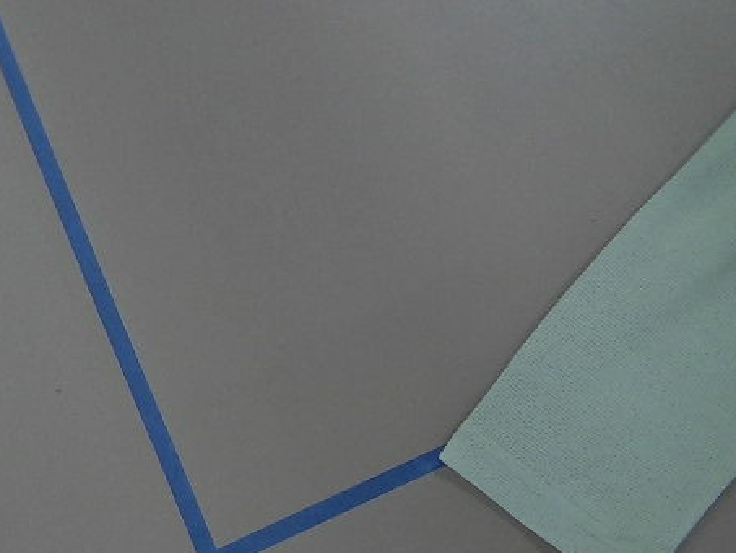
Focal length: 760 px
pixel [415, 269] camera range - 41 cm
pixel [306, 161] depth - 42 cm
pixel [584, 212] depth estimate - 42 cm
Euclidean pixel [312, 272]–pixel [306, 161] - 6 cm
